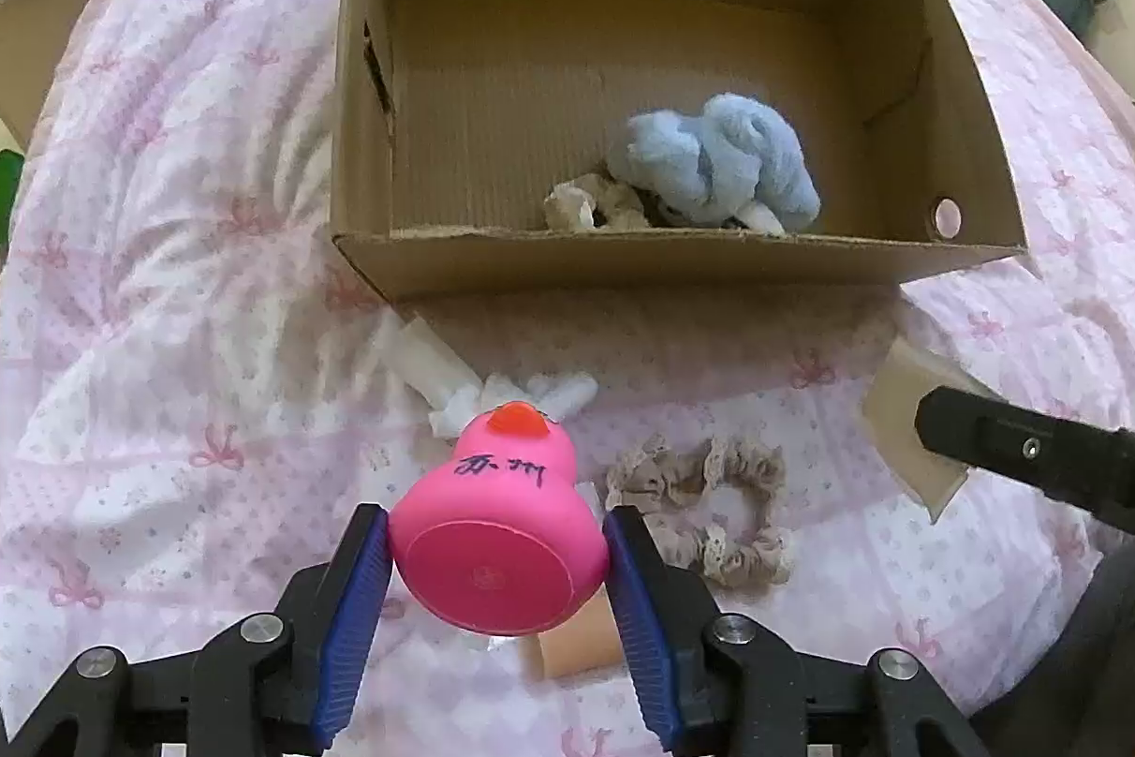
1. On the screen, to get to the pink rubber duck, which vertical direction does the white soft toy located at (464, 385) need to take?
down
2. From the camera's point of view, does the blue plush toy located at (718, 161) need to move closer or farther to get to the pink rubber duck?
closer
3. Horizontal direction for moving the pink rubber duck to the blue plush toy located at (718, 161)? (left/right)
right
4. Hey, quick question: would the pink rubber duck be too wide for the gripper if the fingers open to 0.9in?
yes
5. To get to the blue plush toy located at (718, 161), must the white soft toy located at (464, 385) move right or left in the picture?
right
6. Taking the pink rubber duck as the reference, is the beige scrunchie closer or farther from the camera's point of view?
farther
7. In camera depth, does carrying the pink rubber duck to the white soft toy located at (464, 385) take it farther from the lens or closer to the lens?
farther
